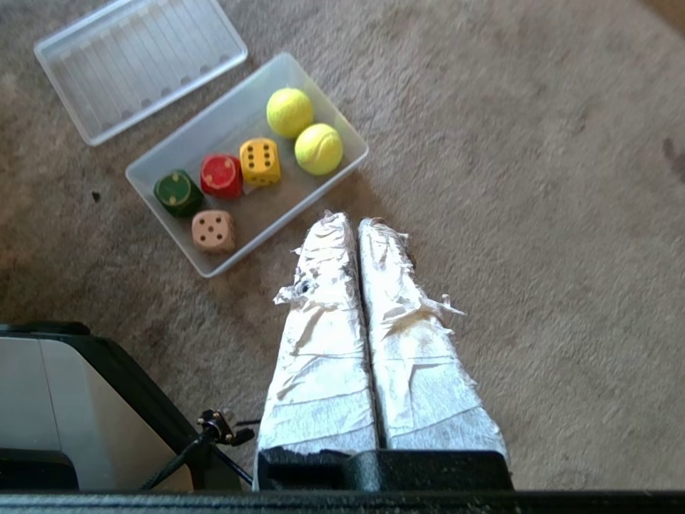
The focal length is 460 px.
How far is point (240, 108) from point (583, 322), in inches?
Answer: 21.9 in.
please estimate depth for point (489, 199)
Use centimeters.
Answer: 66.1 cm.
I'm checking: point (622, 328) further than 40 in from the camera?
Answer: Nope.
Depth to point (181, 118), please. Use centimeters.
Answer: 65.5 cm.
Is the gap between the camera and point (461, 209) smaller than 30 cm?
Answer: Nope.
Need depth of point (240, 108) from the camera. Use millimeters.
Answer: 627 mm.
